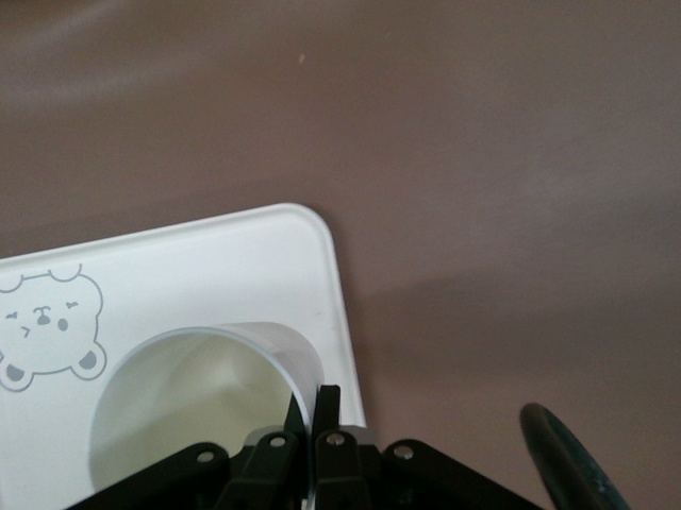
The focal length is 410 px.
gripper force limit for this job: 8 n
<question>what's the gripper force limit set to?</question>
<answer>8 n</answer>
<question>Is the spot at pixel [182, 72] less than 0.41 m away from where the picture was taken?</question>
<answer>yes</answer>
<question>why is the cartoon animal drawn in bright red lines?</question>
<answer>it's not red, the cartoon animal is drawn in grey lines.</answer>
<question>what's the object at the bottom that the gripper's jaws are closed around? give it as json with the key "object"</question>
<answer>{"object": "cup"}</answer>
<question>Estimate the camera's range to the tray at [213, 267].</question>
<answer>About 0.306 m.</answer>
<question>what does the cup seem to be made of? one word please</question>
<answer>plastic</answer>
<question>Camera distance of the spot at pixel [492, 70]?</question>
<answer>Somewhere near 0.288 m.</answer>
